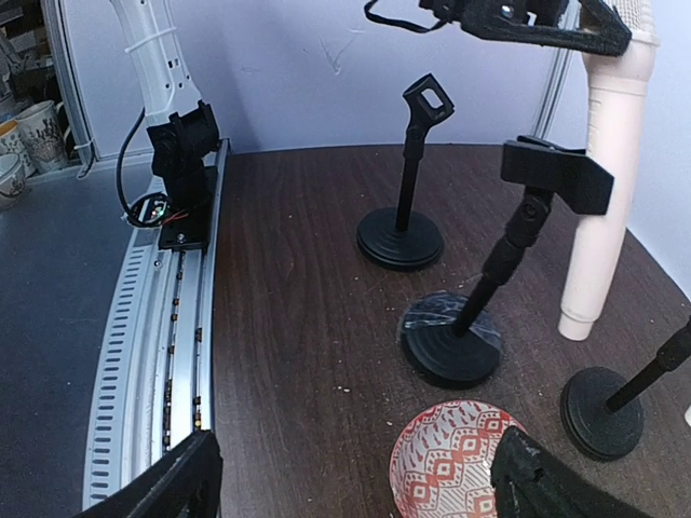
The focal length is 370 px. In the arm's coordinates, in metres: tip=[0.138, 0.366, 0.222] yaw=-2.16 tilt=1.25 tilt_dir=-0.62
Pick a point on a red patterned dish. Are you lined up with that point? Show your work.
Red patterned dish: pixel (443, 455)
Going straight down, the gripper lands: below the image
Gap right in the image ≈ 0.087 m
Gap up in the image ≈ 0.057 m
Image right, in the arm's axes = (cos(yaw), sin(yaw)) = (cos(-2.16), sin(-2.16)) = (-0.556, -0.831)
Image up, in the arm's axes = (-sin(yaw), cos(yaw)) = (0.831, -0.556)
Move = gap right × image right + gap up × image up = 0.087 × (-0.556, -0.831) + 0.057 × (0.831, -0.556) = (-0.001, -0.104) m
New position = tip + move = (0.138, 0.366) + (-0.001, -0.104) = (0.137, 0.262) m
Length of the move = √((-0.001)² + (-0.104)²) = 0.104 m
Lined up (within 0.02 m)? 0.104 ≥ 0.02, so no
